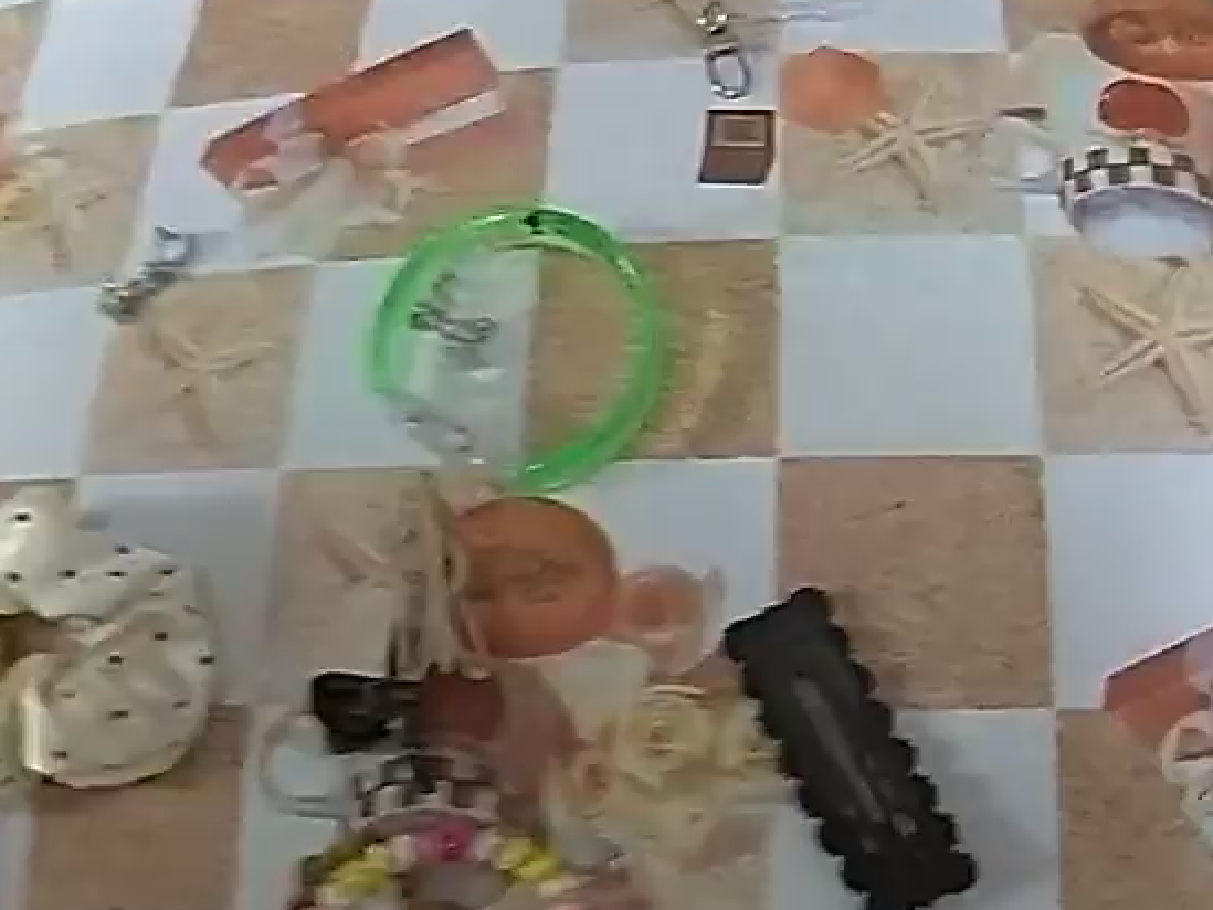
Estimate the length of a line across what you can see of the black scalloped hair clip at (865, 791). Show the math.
Physical size ≈ 7.7 cm
Endpoints: (763, 611), (928, 903)
Size in the image = √((928 − 763)² + (903 − 611)²) = 335 px
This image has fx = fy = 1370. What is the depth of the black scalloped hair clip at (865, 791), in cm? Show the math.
Depth = focal length × physical size / size in the image = 1370 × 7.7 / 335 = 31.5 cm
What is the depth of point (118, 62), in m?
0.383
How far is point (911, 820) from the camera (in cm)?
29.7
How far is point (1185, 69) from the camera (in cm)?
37.2
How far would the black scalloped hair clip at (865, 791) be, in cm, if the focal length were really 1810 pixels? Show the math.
Depth = focal length × physical size / size in the image = 1810 × 7.7 / 335 = 41.6 cm
